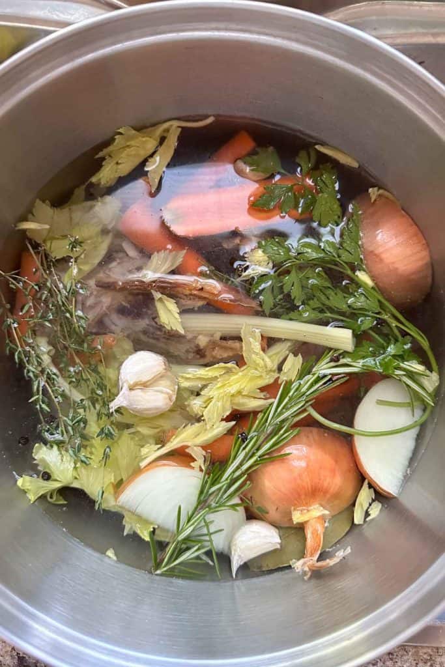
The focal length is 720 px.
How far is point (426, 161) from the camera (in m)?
0.430
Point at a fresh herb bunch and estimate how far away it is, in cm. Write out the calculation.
Position in the image: (277, 436)
Edges: (153, 556), (405, 342)
Size in the image = sqrt((405 - 153)^2 + (556 - 342)^2) = 331 px
True size ≈ 20.9 cm
Distance = focal length * true size / size in the image = 720 * 20.9 / 331 = 45.5 cm
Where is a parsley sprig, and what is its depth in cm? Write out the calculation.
Position in the image: (334, 289)
Edges: (259, 244), (437, 367)
Size in the image = sqrt((437 - 259)^2 + (367 - 244)^2) = 216 px
True size ≈ 14.1 cm
Distance = focal length * true size / size in the image = 720 * 14.1 / 216 = 47.0 cm
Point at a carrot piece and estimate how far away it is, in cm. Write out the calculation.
Position in the image: (225, 210)
Edges: (163, 219), (313, 187)
Size in the image = sqrt((313 - 163)^2 + (219 - 187)^2) = 153 px
True size ≈ 10.4 cm
Distance = focal length * true size / size in the image = 720 * 10.4 / 153 = 48.9 cm
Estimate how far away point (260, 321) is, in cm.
47.9
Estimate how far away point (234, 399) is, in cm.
46.6
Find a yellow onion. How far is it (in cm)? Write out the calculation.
Position in the image: (307, 488)
Edges: (295, 567), (320, 428)
Size in the image = sqrt((320 - 295)^2 + (567 - 428)^2) = 141 px
True size ≈ 9.0 cm
Distance = focal length * true size / size in the image = 720 * 9.0 / 141 = 46.0 cm
